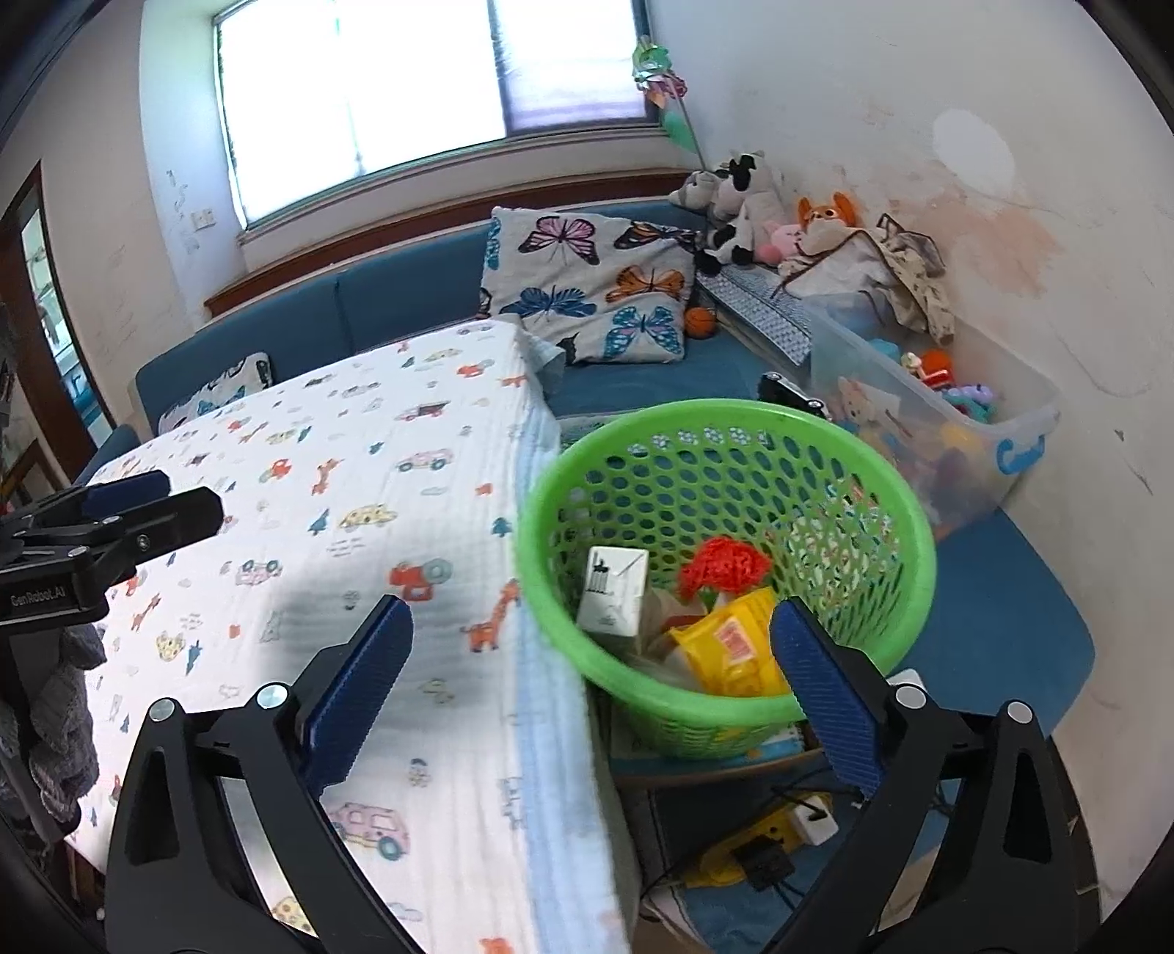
Question: Locate the cloth-covered table and estimate the distance from the camera (cm).
Answer: <353, 500>, 33.4 centimetres

Question: Locate the blue sofa with one point.
Answer: <382, 301>

Question: Is the white carton more than 2.2 centimetres in width? Return a boolean.
Answer: True

Question: Locate a yellow wrapper with one point.
Answer: <731, 646>

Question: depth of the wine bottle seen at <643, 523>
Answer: I can't see the wine bottle here.

